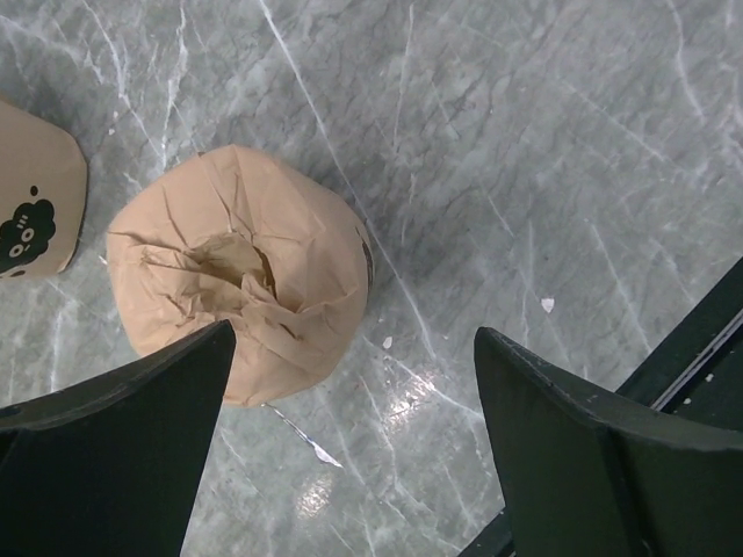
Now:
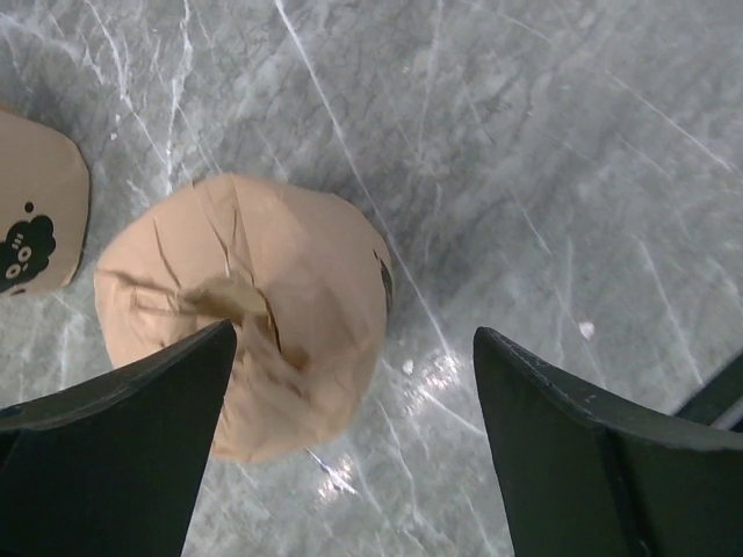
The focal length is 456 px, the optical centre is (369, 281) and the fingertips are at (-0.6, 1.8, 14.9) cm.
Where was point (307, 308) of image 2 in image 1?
[301, 259]
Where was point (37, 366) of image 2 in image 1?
[29, 351]
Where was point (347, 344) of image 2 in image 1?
[336, 291]
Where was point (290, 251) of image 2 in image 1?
[287, 210]
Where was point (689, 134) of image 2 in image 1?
[628, 130]
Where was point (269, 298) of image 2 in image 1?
[267, 253]
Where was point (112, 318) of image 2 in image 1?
[121, 276]
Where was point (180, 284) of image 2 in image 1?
[186, 243]
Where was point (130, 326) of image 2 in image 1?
[139, 282]
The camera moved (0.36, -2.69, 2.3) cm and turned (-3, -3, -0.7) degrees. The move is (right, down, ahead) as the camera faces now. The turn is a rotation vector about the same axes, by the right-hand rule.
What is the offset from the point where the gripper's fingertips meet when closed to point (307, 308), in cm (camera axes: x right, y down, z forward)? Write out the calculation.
Match in image 1: (301, 259)
Lens distortion: small
With the camera's turn undone = (301, 259) rotated by (3, 3, 0.7) degrees = (325, 235)
Shift in y = 235 - 308 = -73 px
Pixels from centre = 235 - 281 = -46 px
Depth = (focal length × move down - pixels from centre × move ahead) / shift = (456 × (-2.69) - (-46) × 2.3) / (-73) = (-1226.64 - (-105.8)) / (-73) = -1120.84 / (-73) = 15.4 cm
Right of the camera = (x - centre x) × depth / focal length = (307 - 369) × 15.4 / 456 = -2.1 cm
Down from the camera = (y - centre y) × depth / focal length = (308 - 281) × 15.4 / 456 = 0.9 cm
From the fingertips = (right, down, depth) - fingertips = (-2.1, 0.9, 15.4) - (-0.6, 1.8, 14.9) = (-1.5, -0.9, 0.5) cm
Would closing now pinch that exact spot? maybe
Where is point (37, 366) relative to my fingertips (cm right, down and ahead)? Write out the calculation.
Match in image 1: (29, 351)
Lens distortion: small
With the camera's turn undone = (29, 351) rotated by (3, 3, 0.7) degrees = (66, 321)
Shift in y = 321 - 366 = -45 px
Pixels from centre = 321 - 281 = 40 px
Depth = (focal length × move down - pixels from centre × move ahead) / shift = (456 × (-2.69) - 40 × 2.3) / (-45) = (-1226.64 - 92) / (-45) = -1318.64 / (-45) = 29.3 cm
Right of the camera ≈ -21.7 cm
Down from the camera ≈ 5.5 cm
From the fingertips = (right, down, depth) - fingertips = (-21.7, 5.5, 29.3) - (-0.6, 1.8, 14.9) = (-21.1, 3.7, 14.4) cm
Would closing now pinch that exact spot? no
